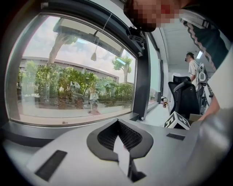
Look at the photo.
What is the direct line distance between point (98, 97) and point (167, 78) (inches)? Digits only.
118.6
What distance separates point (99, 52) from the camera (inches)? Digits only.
10.3
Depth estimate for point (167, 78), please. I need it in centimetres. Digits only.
195.5
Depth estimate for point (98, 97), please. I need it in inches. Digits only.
11.7
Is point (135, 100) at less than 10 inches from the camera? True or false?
False.
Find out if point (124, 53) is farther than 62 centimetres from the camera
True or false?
False.
